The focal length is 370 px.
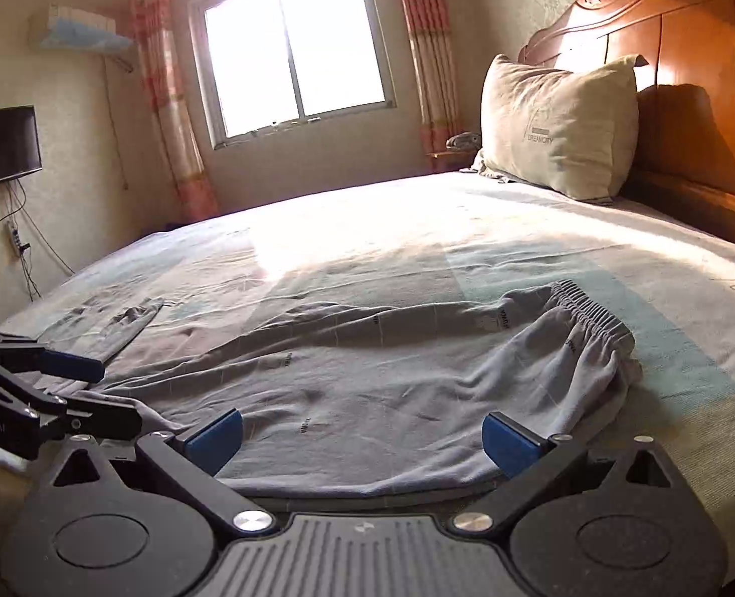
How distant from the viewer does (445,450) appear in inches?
7.52

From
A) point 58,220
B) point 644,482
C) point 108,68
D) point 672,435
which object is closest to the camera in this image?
point 644,482

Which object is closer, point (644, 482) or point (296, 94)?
point (644, 482)

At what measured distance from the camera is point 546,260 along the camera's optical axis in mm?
425

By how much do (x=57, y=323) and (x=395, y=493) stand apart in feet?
2.787

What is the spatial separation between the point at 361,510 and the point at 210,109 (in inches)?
122.54

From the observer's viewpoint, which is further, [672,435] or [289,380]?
[289,380]

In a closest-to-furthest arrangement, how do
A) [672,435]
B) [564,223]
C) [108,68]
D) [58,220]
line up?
[672,435] < [564,223] < [58,220] < [108,68]

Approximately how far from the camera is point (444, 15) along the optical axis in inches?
78.58

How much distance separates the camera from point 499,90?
37.42 inches

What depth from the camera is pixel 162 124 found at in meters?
2.370

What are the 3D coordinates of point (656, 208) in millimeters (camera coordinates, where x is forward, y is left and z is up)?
(597, -605, 204)

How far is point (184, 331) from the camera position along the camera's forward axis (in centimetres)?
43.5

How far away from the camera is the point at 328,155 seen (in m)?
2.565

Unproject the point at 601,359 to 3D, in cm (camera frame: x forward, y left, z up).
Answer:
(19.5, -14.4, -3.5)

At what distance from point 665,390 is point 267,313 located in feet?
1.314

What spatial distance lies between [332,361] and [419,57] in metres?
2.504

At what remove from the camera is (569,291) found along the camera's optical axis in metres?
0.266

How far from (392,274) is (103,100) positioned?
9.882ft

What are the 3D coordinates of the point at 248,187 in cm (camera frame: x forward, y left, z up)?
(265.9, 89.7, 85.6)

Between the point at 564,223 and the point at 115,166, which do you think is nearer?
the point at 564,223

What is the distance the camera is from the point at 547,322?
0.828 feet

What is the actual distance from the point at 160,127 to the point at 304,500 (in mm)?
3118
